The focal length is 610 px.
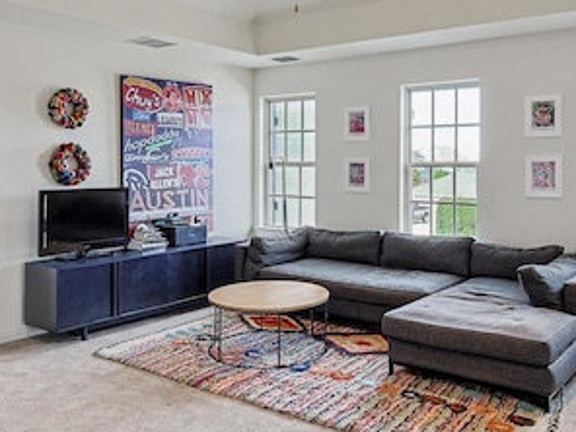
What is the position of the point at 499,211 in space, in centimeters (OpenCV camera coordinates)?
(186, -5, 525)

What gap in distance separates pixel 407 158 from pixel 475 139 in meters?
0.72

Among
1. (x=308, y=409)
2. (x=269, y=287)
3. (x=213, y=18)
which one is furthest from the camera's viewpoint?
(x=213, y=18)

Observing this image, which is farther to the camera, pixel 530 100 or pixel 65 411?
pixel 530 100

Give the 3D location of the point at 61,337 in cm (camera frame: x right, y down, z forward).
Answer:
(-179, 95, 513)

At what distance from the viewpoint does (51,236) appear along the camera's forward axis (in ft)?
16.8

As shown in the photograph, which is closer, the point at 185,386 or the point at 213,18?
the point at 185,386

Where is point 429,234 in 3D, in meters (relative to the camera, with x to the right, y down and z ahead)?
(1.36, 0.17, 5.77)

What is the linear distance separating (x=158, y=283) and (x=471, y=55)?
3432 millimetres

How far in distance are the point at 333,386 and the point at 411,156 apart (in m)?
2.74

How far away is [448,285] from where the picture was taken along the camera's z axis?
4.85 m

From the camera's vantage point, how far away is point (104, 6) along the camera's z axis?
15.8 feet

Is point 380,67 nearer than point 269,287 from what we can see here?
No

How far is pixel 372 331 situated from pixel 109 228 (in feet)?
7.85

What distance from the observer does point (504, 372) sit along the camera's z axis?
11.4ft

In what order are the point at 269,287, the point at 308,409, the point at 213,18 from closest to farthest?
the point at 308,409
the point at 269,287
the point at 213,18

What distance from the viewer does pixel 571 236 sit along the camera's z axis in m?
4.86

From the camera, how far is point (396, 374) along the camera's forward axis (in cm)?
401

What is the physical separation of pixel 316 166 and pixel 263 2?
5.78 feet

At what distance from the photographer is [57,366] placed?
4.42m

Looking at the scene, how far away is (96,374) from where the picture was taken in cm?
423

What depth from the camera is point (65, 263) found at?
5.05m

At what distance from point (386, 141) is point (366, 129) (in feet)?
0.81
